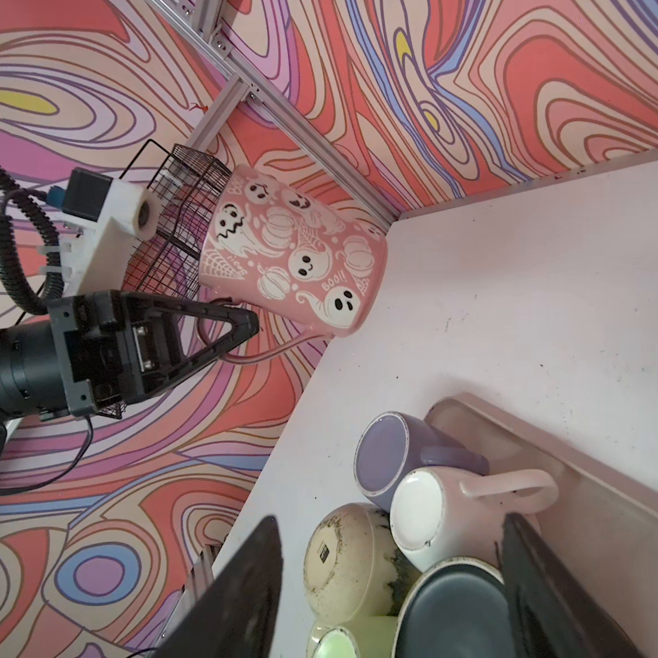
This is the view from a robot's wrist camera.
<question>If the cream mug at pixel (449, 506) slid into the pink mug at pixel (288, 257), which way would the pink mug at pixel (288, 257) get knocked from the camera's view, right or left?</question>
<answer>left</answer>
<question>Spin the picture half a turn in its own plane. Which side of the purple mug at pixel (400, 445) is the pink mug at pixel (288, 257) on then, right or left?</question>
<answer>right</answer>
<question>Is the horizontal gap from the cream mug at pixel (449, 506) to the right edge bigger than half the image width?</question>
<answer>no</answer>
